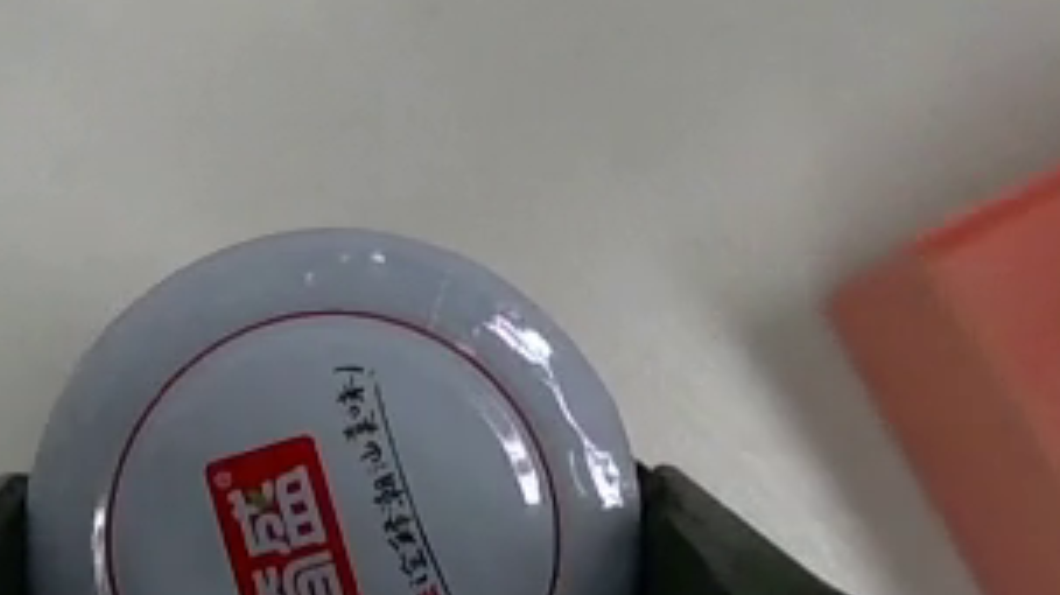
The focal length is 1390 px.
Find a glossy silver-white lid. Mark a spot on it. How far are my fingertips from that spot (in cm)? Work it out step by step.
Where the fingertips would meet: at (343, 501), depth ≈ 14.9 cm
Glossy silver-white lid: at (327, 540), depth ≈ 13.4 cm
Ahead = object depth − fingertip depth = 13.4 − 14.9 = -1.5 cm
Right of the fingertips ≈ -0.1 cm
Down from the fingertips ≈ 0.2 cm
Straight-line distance = √(ahead² + right² + down²) = √((-1.5)² + (-0.1)² + 0.2²) = 1.5 cm
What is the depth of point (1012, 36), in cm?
30.4
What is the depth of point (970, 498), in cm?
26.9
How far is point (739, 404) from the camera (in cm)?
29.5
